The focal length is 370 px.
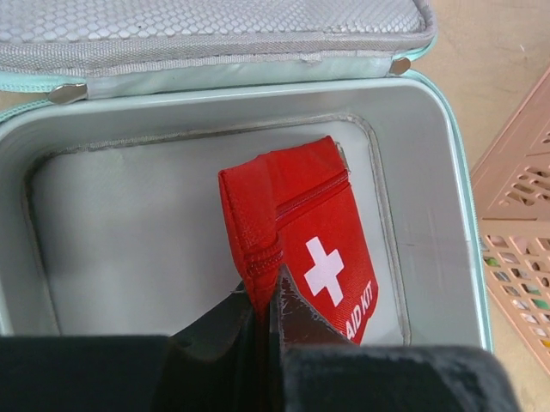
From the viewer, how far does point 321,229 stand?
20.5cm

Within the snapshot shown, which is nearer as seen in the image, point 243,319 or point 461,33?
point 243,319

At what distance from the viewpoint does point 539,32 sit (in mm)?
400

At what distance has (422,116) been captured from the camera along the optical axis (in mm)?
238

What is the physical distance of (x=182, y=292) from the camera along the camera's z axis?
0.769ft

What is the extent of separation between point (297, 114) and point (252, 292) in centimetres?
16.9

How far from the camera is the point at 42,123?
149mm

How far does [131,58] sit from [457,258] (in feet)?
0.733

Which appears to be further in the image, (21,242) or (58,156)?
(58,156)

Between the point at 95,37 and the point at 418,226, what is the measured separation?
0.229m

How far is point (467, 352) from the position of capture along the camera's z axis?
0.107 ft

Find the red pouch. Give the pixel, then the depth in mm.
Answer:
(308, 241), 192 mm

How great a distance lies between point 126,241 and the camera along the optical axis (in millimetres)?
221

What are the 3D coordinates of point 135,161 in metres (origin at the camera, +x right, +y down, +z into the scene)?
(-0.083, -0.026, 0.224)

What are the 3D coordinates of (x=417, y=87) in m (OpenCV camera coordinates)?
(0.086, -0.071, 0.219)

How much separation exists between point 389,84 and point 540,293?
23.9cm

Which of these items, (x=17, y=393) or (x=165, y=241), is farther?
(x=165, y=241)

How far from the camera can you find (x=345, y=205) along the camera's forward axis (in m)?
0.228
